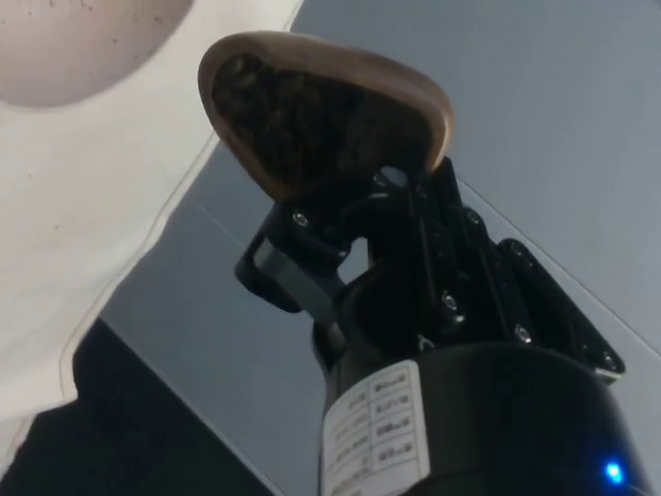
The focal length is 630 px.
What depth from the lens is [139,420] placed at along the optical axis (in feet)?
4.74

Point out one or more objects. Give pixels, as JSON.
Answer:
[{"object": "cup", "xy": [325, 113]}]

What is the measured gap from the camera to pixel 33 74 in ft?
0.88

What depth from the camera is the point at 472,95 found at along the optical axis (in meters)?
1.12

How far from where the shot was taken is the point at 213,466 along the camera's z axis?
1477 mm

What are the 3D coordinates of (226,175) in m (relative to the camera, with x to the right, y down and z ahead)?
(-0.217, -0.172, 1.288)

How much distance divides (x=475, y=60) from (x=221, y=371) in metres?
0.85

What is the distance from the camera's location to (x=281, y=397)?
1407 mm

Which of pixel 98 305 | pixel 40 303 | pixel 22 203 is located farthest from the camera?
pixel 98 305

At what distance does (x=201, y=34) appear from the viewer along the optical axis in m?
0.42

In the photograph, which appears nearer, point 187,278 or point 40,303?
point 40,303

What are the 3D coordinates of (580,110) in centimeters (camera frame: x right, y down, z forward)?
(41.9, -25.1, 106.9)

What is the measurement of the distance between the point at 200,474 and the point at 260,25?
1.22 m

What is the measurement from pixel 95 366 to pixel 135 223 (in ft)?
3.35

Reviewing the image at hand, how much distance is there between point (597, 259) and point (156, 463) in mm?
1028

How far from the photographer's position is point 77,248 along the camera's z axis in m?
0.51

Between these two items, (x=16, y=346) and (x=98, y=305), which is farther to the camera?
(x=98, y=305)

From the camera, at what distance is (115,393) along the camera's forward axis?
4.742 feet
